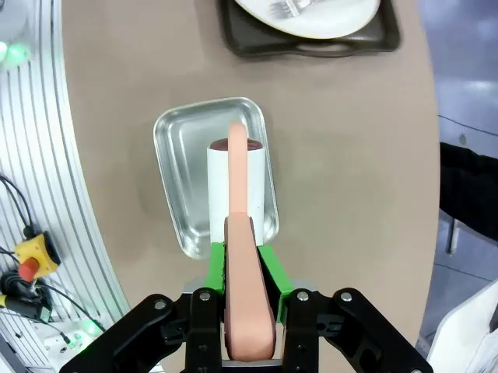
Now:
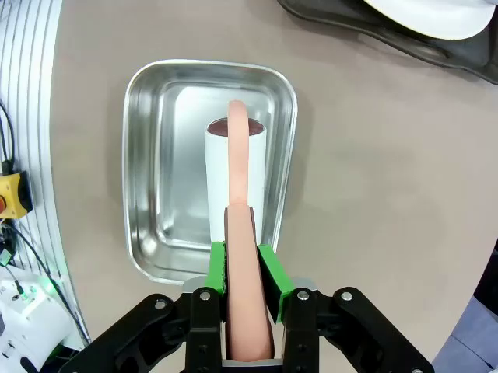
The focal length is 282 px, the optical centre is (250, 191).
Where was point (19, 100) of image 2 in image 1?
[24, 170]
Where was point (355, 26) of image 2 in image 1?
[283, 51]
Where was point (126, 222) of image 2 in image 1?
[173, 223]
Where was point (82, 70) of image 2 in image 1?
[100, 129]
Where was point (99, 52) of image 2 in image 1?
[110, 113]
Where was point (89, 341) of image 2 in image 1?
hidden
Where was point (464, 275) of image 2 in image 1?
[423, 197]
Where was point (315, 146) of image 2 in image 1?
[279, 137]
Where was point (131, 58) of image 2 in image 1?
[138, 112]
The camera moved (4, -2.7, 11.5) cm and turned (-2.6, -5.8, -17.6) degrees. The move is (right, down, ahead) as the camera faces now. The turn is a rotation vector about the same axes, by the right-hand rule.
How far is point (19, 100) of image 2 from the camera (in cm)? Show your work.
In image 1: (24, 170)
Lens distortion: too large to triangulate
Estimated depth ≈ 36.9 cm
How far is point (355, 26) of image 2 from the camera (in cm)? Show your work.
In image 1: (283, 51)
Lens distortion: too large to triangulate
Estimated depth ≈ 19.9 cm
